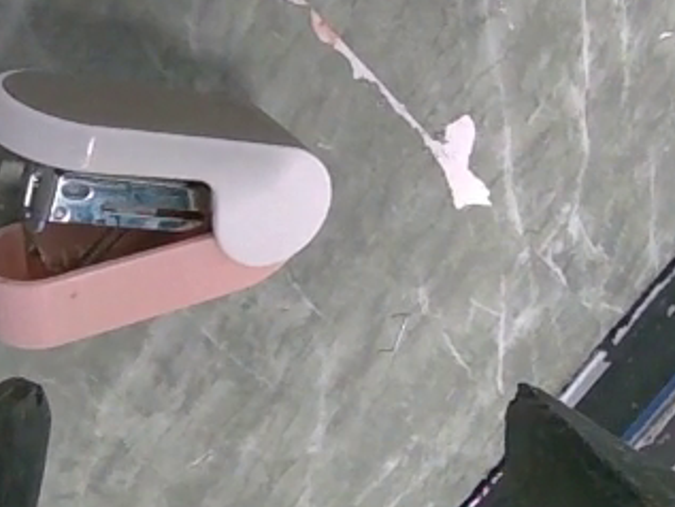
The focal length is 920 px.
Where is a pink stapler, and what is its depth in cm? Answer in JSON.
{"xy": [175, 190], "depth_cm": 17.1}
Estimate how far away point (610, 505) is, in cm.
9.7
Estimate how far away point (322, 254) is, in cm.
23.3
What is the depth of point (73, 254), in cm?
17.0
